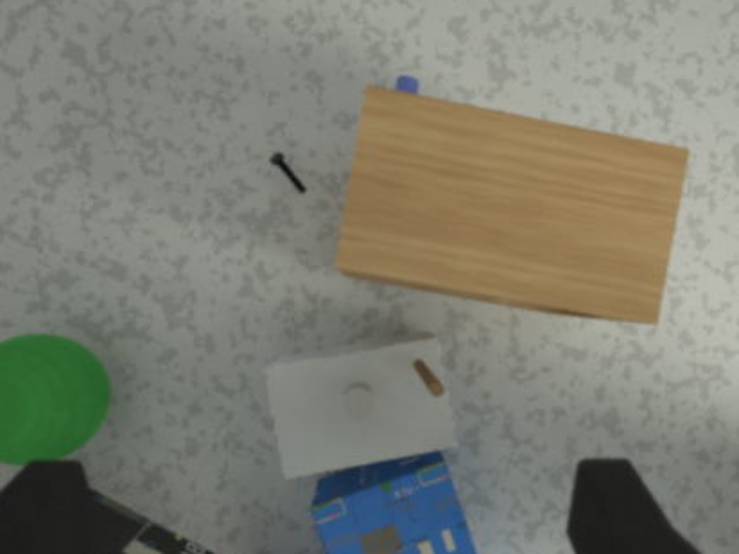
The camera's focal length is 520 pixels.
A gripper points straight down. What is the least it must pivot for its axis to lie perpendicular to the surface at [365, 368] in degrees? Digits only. 0
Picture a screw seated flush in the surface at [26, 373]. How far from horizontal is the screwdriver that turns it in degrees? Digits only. 52
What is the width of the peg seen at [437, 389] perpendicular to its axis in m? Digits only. 0.005
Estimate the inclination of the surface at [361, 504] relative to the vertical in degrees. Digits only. 89
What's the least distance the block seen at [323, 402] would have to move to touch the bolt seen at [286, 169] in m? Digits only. 0.078
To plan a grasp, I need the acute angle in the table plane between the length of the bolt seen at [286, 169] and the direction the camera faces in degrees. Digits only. 43
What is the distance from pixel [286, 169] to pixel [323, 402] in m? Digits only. 0.115
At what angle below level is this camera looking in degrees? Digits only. 88
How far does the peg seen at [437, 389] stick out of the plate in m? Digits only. 0.062
